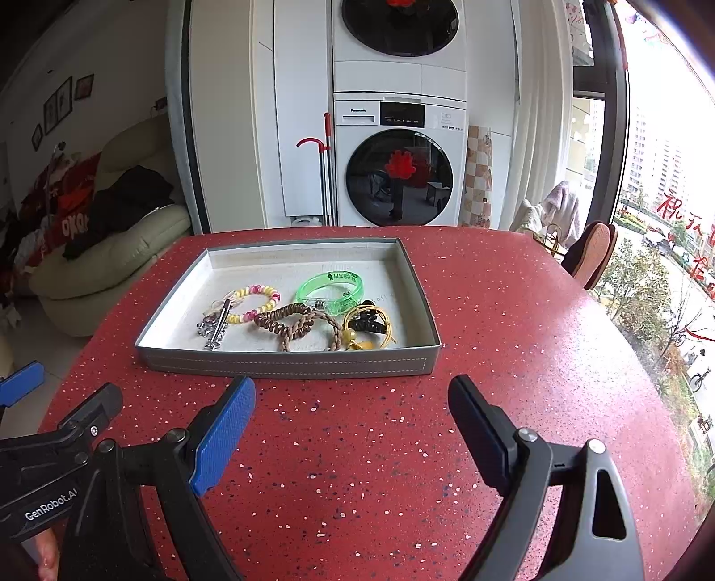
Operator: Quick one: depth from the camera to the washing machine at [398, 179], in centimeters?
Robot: 114.4 centimeters
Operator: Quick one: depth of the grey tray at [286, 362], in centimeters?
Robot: 21.5 centimeters
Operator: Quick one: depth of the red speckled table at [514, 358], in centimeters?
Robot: 24.0 centimeters
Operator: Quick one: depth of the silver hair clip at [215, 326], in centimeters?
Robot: 27.6 centimeters
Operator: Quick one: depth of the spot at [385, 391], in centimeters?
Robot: 22.1 centimeters
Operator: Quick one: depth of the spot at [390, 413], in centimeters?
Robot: 20.4 centimeters
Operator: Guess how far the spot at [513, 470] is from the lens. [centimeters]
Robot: 5.6 centimeters
